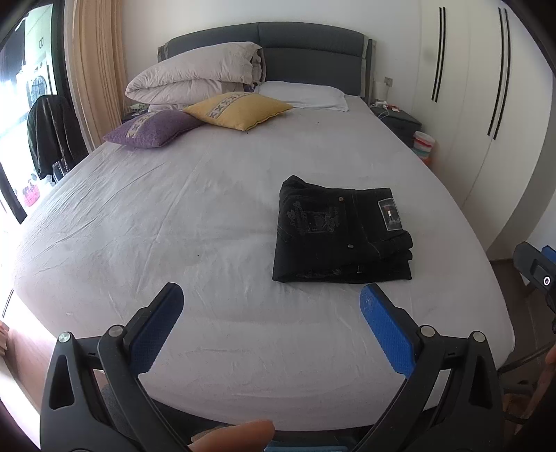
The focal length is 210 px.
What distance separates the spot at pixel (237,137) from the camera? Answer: Approximately 0.776 m
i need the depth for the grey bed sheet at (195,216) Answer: Approximately 0.442 m
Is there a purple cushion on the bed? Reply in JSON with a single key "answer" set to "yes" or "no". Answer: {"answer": "yes"}
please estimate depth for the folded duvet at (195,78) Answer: Approximately 1.172 m
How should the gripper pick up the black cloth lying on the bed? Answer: Pinch a raised fold of the fabric between the jaws and lift slowly so that it doesn't catch on the bedding.
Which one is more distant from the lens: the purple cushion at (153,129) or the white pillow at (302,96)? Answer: The white pillow
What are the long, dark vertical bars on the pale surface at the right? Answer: They look like the handles of wardrobe doors.
